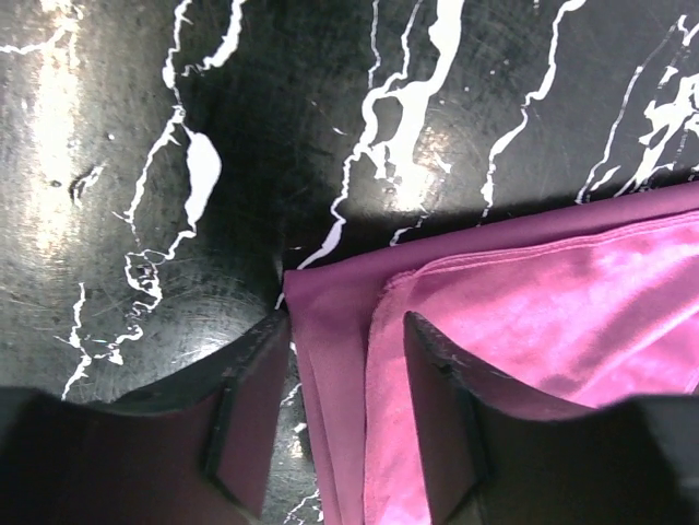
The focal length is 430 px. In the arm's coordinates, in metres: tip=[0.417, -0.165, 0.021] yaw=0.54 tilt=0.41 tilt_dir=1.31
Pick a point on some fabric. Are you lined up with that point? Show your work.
Fabric: pixel (333, 300)
Where the gripper would land: (342, 314)
Gap right in the image ≈ -0.003 m
Gap up in the image ≈ 0.007 m
Image right, in the arm's axes = (cos(yaw), sin(yaw)) = (cos(0.54), sin(0.54)) = (0.858, 0.514)
Image up, in the arm's axes = (-sin(yaw), cos(yaw)) = (-0.514, 0.858)
Move = gap right × image right + gap up × image up = -0.003 × (0.858, 0.514) + 0.007 × (-0.514, 0.858) = (-0.006, 0.004) m
Target = tip + move = (0.417, -0.165) + (-0.006, 0.004) = (0.411, -0.161) m
Distance to move = √((-0.006)² + 0.004²) = 0.007 m
Lined up (within 0.02 m)? 0.007 < 0.02, so yes
